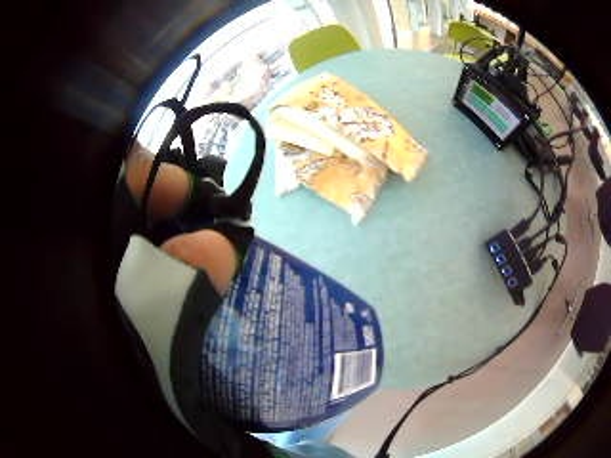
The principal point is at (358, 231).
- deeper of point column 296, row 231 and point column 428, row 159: point column 296, row 231
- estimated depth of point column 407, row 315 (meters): 0.198
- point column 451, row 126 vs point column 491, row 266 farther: point column 451, row 126
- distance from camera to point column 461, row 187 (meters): 0.196
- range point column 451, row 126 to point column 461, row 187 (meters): 0.123
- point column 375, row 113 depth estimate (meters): 0.179
